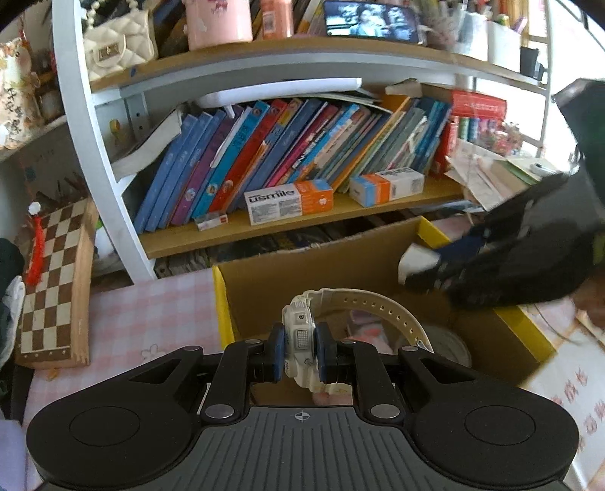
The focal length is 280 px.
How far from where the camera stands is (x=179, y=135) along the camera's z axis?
0.358 meters

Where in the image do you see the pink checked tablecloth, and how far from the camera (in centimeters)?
(151, 314), 36.7 centimeters

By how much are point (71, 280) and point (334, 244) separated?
0.364 m

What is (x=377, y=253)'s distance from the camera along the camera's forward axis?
0.307m

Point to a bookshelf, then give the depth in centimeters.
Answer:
(303, 219), 46.7 centimeters

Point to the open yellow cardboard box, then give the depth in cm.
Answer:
(223, 302), 23.5 cm

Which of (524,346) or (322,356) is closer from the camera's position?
(322,356)

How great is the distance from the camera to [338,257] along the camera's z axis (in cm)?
29.4

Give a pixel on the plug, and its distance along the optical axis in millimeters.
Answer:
(416,261), 204 millimeters

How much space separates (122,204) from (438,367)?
43.0 centimetres

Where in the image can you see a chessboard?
[53, 280]

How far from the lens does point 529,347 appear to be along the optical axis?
0.171m

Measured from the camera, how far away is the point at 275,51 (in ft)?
1.084

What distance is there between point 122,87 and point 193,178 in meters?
0.217

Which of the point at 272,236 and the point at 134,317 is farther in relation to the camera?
the point at 272,236

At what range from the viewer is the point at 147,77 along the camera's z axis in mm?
305

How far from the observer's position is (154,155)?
0.356m

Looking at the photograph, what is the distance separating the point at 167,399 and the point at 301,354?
0.070 metres

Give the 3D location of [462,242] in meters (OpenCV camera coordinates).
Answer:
(0.122, -0.014, 0.193)

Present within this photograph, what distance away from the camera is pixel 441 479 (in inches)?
1.42

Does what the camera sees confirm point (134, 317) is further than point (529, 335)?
Yes

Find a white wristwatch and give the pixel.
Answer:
(301, 332)

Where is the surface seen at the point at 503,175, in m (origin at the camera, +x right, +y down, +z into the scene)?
(0.387, -0.164, 0.430)
